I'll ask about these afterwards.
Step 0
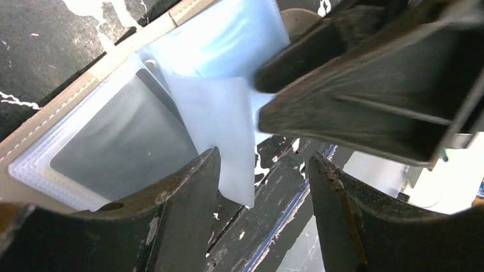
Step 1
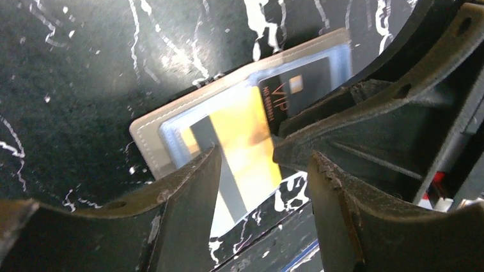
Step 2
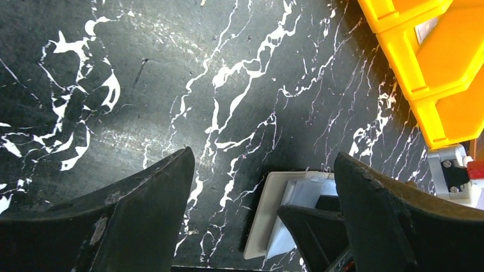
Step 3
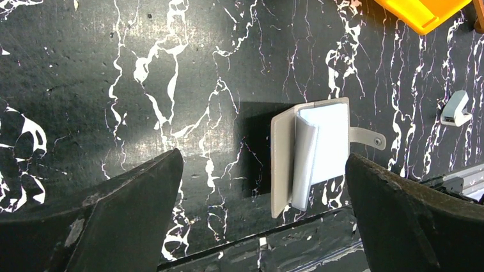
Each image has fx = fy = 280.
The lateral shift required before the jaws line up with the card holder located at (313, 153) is 4.9 cm right.
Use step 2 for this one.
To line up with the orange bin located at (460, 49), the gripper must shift right.
